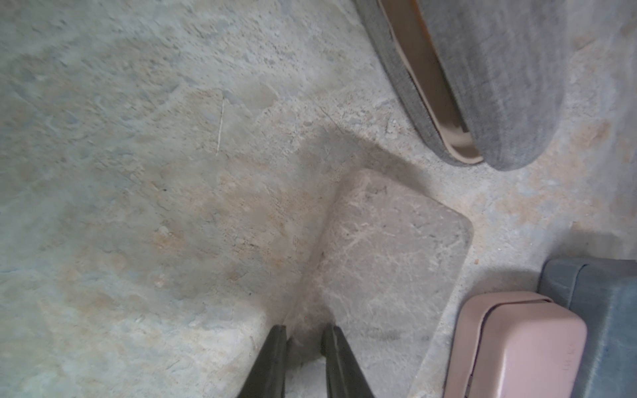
The grey fabric case located at (499, 86) appears at a camera distance of 77 millimetres.
The flat marbled case located at (389, 241) appears at a camera distance of 94 millimetres.
In the real scene, the flat marbled case located at (389, 241) and the grey fabric case located at (499, 86) are separated by 64 millimetres, point to point.
Relative to the camera, the spot at pixel (352, 268) sits at a depth of 91 millimetres.
Measured in 3D, the distance from the spot at pixel (147, 165) to the spot at pixel (151, 236) is 28 millimetres.
The scene depth at the spot at pixel (147, 165) is 89 millimetres.
